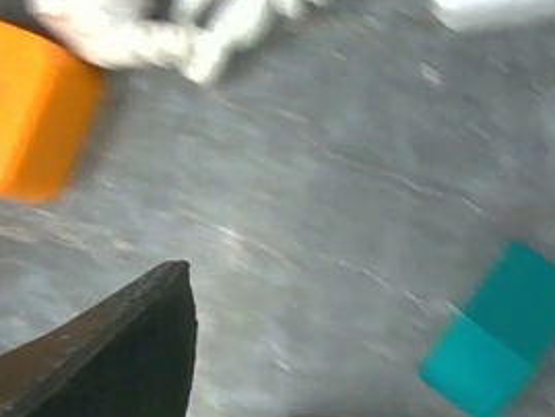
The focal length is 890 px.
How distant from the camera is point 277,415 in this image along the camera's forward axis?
0.273m

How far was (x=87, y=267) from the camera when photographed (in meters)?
0.293

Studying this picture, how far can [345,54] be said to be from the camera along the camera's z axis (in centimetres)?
27.3

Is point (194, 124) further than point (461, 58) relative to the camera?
Yes

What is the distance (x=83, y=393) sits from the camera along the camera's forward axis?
105 millimetres

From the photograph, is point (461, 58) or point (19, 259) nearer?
point (461, 58)

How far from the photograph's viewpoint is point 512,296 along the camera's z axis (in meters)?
0.242

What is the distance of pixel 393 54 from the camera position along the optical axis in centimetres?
26.9

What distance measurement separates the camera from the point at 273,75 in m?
0.279

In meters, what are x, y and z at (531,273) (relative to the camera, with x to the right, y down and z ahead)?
(0.073, 0.019, 0.247)

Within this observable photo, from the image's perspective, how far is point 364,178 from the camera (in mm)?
269

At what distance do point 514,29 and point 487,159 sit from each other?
0.040 meters

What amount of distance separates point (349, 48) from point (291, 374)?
0.100 metres

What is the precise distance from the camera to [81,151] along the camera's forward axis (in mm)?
295

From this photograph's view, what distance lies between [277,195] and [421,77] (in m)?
0.057

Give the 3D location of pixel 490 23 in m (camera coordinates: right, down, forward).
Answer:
(0.063, -0.055, 0.257)

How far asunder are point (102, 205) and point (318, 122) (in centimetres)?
7.4

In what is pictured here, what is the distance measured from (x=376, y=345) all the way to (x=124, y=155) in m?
0.099

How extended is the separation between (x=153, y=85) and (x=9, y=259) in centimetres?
7.2

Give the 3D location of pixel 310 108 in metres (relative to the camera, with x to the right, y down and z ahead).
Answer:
(0.011, -0.031, 0.275)
